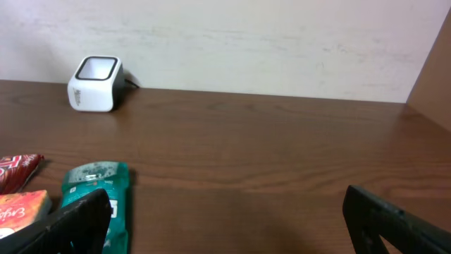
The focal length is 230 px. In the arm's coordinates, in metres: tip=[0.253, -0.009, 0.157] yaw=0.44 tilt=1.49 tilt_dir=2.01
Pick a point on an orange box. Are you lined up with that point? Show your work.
Orange box: pixel (20, 211)
Going straight down, the gripper lands: below the image
Gap right in the image ≈ -0.204 m
Gap up in the image ≈ 0.094 m
Image right, in the arm's axes = (cos(yaw), sin(yaw)) = (cos(0.44), sin(0.44)) = (0.905, 0.426)
Image up, in the arm's axes = (-sin(yaw), cos(yaw)) = (-0.426, 0.905)
Move = gap right × image right + gap up × image up = -0.204 × (0.905, 0.426) + 0.094 × (-0.426, 0.905) = (-0.225, -0.002) m
Goal = tip + move = (0.253, -0.009) + (-0.225, -0.002) = (0.028, -0.011) m
Length of the move = √((-0.225)² + (-0.002)²) = 0.225 m
Lined up (within 0.02 m)? 0.225 ≥ 0.02, so no
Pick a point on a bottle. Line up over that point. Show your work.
Bottle: pixel (117, 227)
Going straight down, the gripper lands: below the image
Gap right in the image ≈ -0.105 m
Gap up in the image ≈ 0.088 m
Image right, in the arm's axes = (cos(yaw), sin(yaw)) = (cos(0.44), sin(0.44)) = (0.905, 0.426)
Image up, in the arm's axes = (-sin(yaw), cos(yaw)) = (-0.426, 0.905)
Move = gap right × image right + gap up × image up = -0.105 × (0.905, 0.426) + 0.088 × (-0.426, 0.905) = (-0.133, 0.035) m
Goal = tip + move = (0.253, -0.009) + (-0.133, 0.035) = (0.120, 0.026) m
Length of the move = √((-0.133)² + 0.035²) = 0.138 m
Lined up to begin with (within 0.02 m)? 0.138 ≥ 0.02, so no
